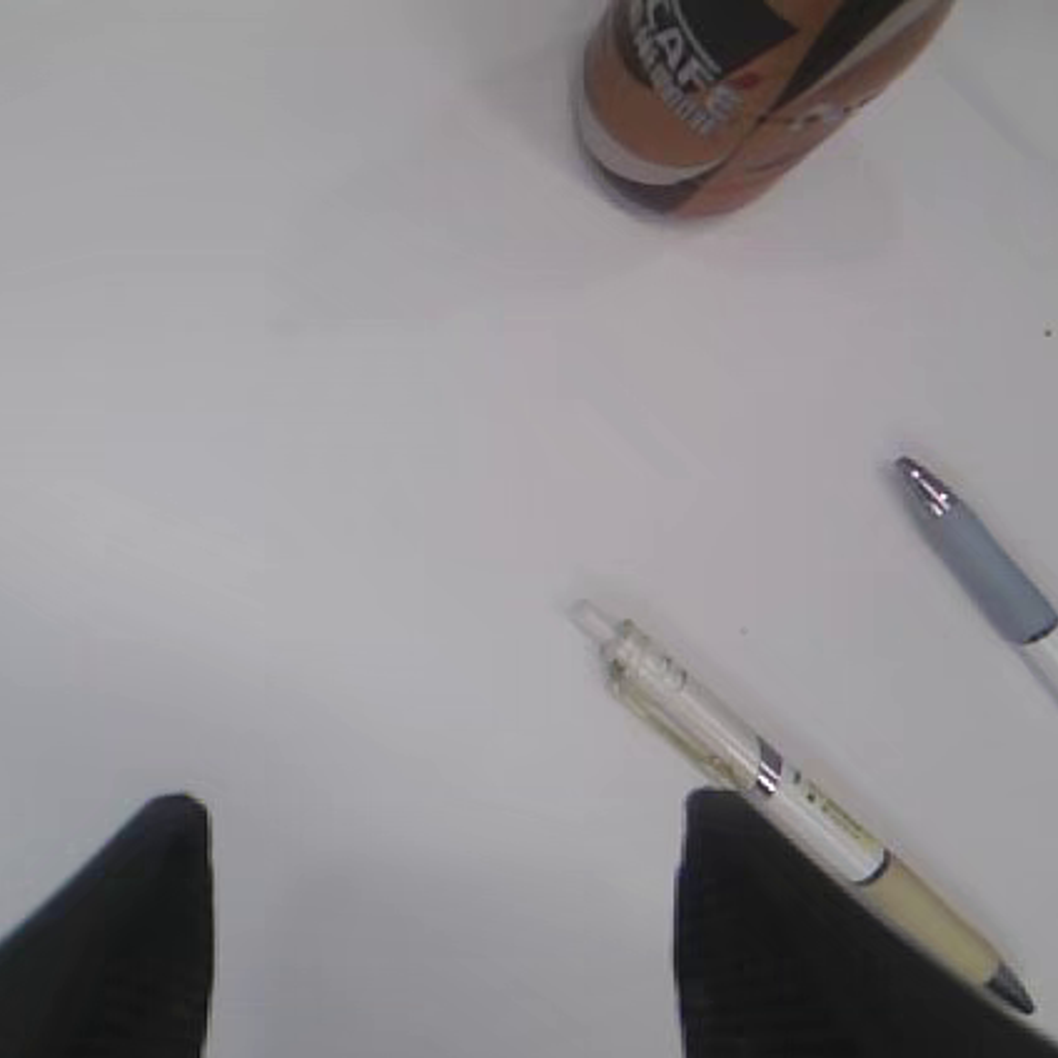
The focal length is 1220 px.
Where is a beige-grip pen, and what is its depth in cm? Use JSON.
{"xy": [650, 679], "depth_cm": 29.3}
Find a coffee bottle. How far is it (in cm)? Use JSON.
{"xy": [709, 93], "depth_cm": 25.0}
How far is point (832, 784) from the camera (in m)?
0.309
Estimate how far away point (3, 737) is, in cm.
27.6
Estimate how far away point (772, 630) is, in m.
0.310
